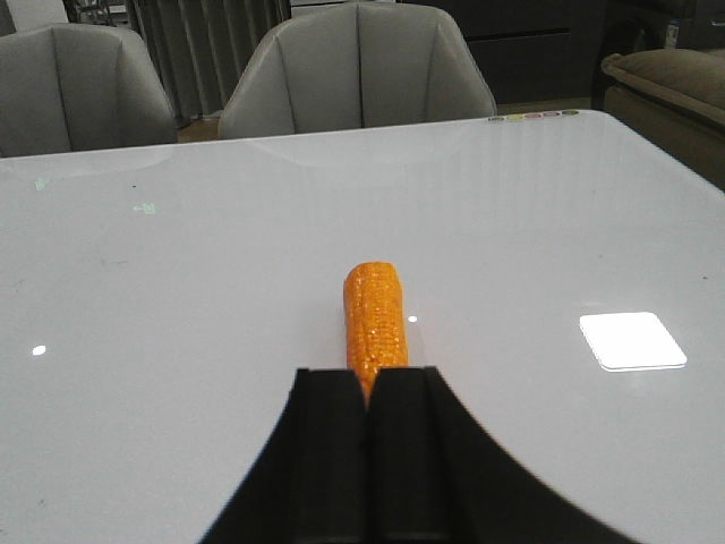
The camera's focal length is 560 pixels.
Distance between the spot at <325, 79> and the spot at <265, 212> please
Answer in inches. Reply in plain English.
A string stretched from the spot at <325, 79> to the spot at <265, 212> would measure 18 in.
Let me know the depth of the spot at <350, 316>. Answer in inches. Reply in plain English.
Judging by eye, the spot at <350, 316> is 15 in from the camera.
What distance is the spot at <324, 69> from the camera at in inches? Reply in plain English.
From the lens, the spot at <324, 69> is about 40 in away.
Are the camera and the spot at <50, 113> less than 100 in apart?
yes
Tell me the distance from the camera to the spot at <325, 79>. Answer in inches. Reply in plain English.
Along the camera's viewing axis, the spot at <325, 79> is 40 in out.
